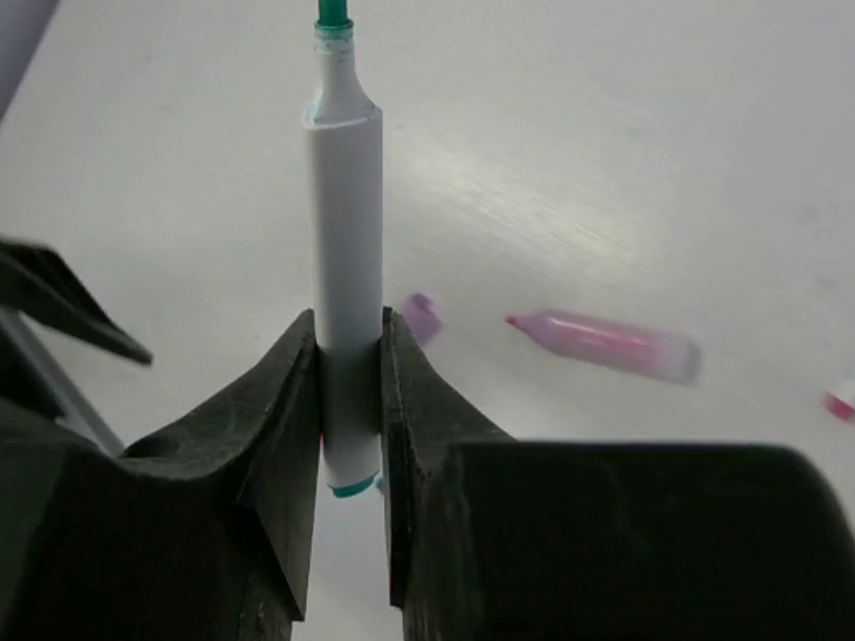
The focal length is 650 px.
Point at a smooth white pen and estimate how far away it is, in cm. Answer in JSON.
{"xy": [342, 118], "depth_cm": 9.9}
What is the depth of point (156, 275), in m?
0.591
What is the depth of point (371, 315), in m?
0.124
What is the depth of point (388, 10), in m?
0.512
